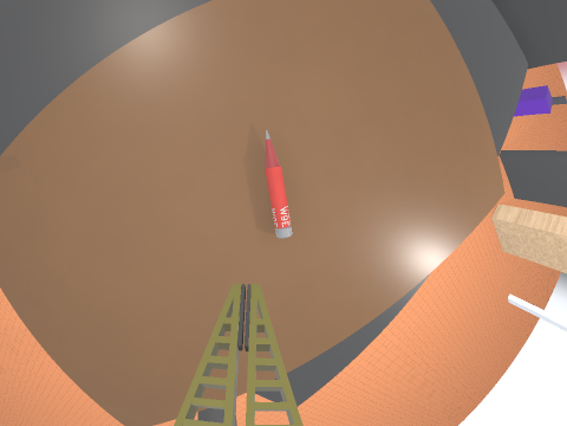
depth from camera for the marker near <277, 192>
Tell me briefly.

In camera coordinates, the marker near <277, 192> has a depth of 8.4 inches.

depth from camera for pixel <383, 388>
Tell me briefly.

In camera coordinates, pixel <383, 388> has a depth of 58.3 inches.

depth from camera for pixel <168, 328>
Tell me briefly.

In camera coordinates, pixel <168, 328> has a depth of 8.8 inches.

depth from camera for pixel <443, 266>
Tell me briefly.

In camera coordinates, pixel <443, 266> has a depth of 55.1 inches.

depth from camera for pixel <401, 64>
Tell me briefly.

In camera coordinates, pixel <401, 64> has a depth of 9.4 inches.

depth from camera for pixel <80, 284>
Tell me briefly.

In camera coordinates, pixel <80, 284> has a depth of 7.7 inches.

